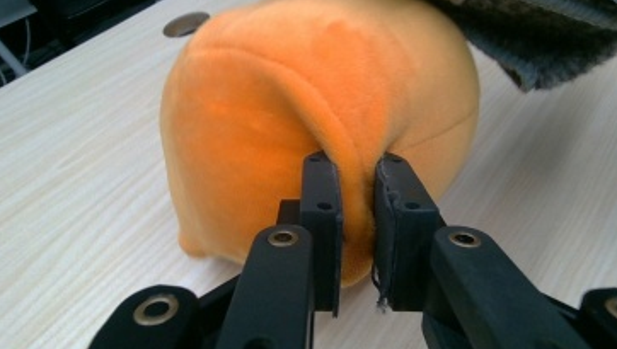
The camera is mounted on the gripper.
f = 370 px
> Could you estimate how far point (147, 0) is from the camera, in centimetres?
117.5
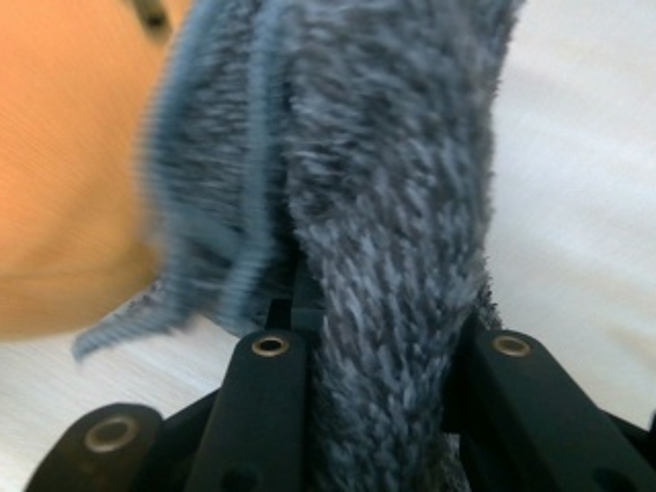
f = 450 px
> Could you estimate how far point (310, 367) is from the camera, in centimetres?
7.3
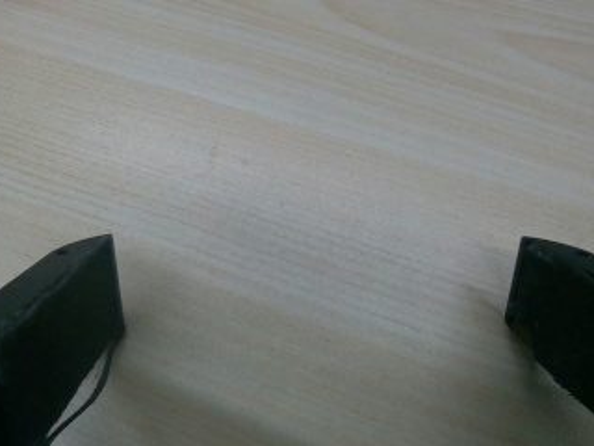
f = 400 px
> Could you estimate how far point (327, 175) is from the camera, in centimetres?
11.7
